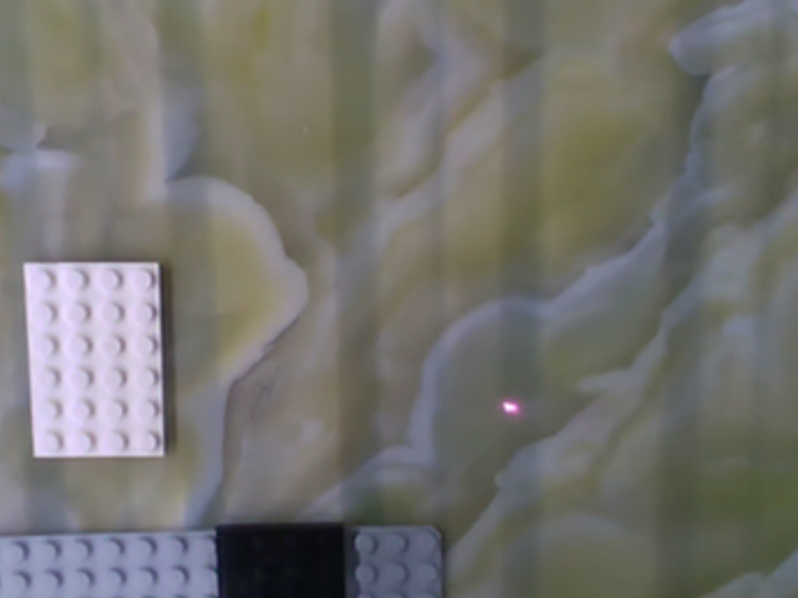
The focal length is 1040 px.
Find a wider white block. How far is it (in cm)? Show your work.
Pixel: (97, 346)
Opposite edges: (92, 263), (99, 456)
Apparent size = √((99 − 92)² + (456 − 263)²) = 193 px
Real size ≈ 4.7 cm
Depth = focal length × real size / apparent size = 1040 × 4.7 / 193 = 25.3 cm
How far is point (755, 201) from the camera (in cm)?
25.0
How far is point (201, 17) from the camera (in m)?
0.24
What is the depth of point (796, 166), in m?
0.25
